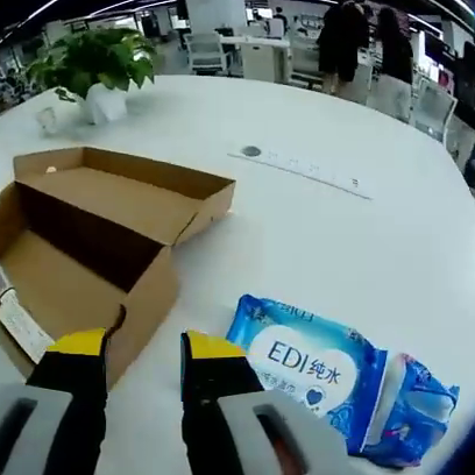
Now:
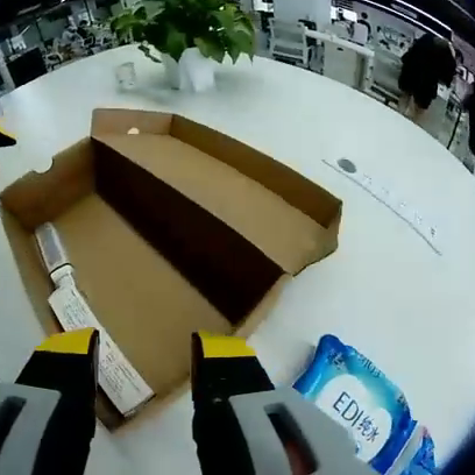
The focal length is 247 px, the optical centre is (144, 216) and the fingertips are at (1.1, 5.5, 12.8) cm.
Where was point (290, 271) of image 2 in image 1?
[168, 243]
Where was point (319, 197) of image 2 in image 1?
[213, 183]
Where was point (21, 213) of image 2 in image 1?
out of view
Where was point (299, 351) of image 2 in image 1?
[220, 315]
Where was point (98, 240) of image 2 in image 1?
[34, 266]
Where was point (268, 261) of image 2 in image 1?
[153, 242]
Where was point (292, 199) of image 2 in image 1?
[188, 192]
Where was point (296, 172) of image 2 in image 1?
[190, 169]
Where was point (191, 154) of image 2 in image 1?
[104, 178]
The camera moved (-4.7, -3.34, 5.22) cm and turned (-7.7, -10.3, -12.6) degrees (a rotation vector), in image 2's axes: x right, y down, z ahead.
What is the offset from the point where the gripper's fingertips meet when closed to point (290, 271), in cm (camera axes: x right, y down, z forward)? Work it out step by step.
Same point in image 1: (168, 243)
Lens distortion: too large to triangulate
Depth ≈ 14.5 cm
Right of the camera ≈ 10.0 cm
Down from the camera ≈ 3.8 cm
Offset = (right, down, depth) - fingertips = (10.0, 3.8, 14.5) - (1.1, 5.5, 12.8) = (8.9, -1.7, 1.7) cm
Is that point where the fingertips would close? no
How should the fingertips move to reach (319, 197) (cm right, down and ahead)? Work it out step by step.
Same point in image 1: (213, 183)
Lens distortion: too large to triangulate
Depth ≈ 24.0 cm
Right of the camera ≈ 20.9 cm
Down from the camera ≈ -2.2 cm
Offset = (right, down, depth) - fingertips = (20.9, -2.2, 24.0) - (1.1, 5.5, 12.8) = (19.8, -7.7, 11.2) cm
Is that point where the fingertips would close? no
